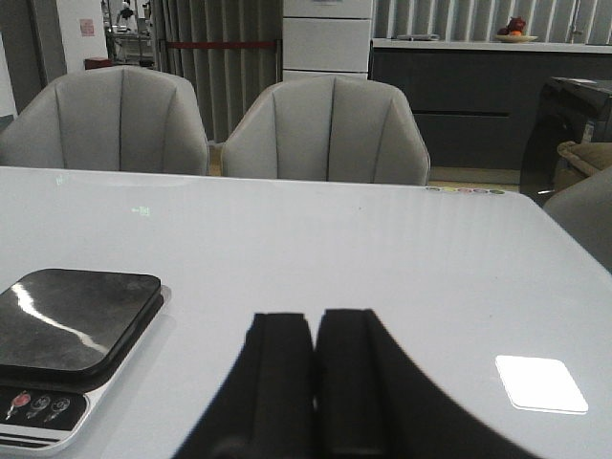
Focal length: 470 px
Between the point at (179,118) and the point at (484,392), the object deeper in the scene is the point at (179,118).
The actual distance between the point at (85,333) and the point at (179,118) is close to 823 millimetres.
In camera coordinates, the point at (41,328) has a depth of 387 millimetres.
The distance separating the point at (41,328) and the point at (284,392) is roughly 367 millimetres.
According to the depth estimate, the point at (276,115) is 1149 millimetres from the camera.
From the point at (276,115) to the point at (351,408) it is 1100 millimetres.
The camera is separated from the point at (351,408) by 91 millimetres.
